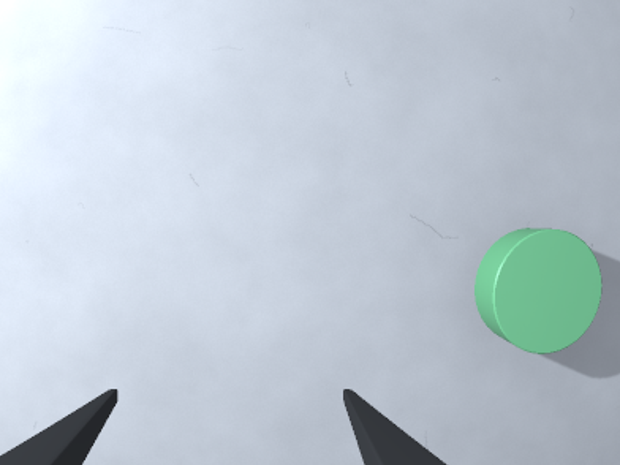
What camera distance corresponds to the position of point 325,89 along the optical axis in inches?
9.64

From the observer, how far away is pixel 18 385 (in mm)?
245

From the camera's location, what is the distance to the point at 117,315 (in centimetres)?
24.5

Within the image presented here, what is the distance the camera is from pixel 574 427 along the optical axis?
253 mm

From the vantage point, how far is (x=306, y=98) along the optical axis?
24.5 cm

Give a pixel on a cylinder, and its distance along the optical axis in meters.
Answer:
(538, 288), 0.224 meters

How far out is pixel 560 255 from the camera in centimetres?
22.4

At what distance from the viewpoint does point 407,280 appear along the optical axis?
9.78 inches
